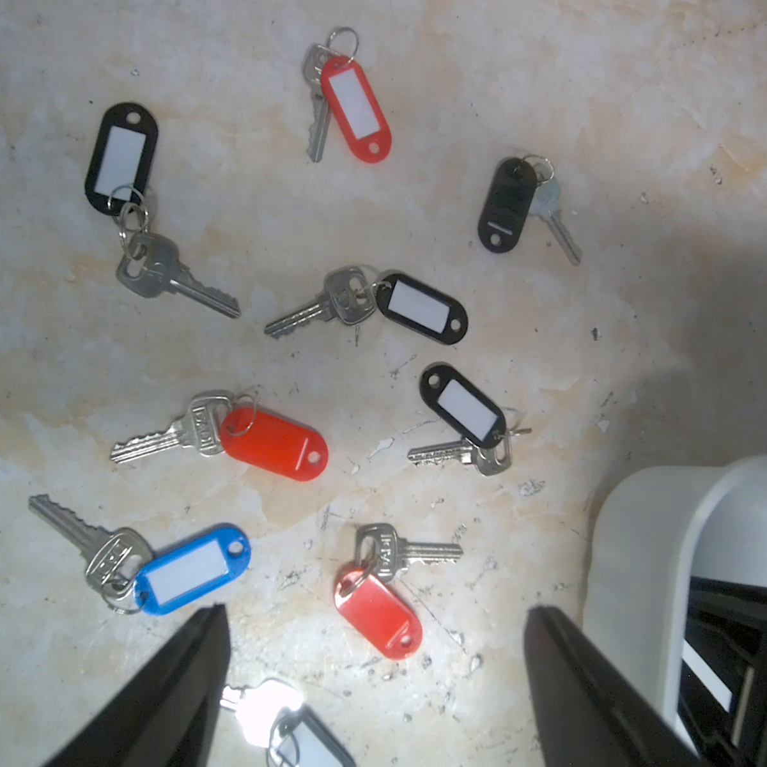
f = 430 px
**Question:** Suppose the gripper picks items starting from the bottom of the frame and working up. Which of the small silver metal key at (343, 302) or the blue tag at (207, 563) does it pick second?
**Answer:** The small silver metal key

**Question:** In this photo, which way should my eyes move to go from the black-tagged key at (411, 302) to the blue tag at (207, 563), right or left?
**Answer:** Left

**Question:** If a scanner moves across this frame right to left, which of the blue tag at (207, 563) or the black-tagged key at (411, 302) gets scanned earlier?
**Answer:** The black-tagged key

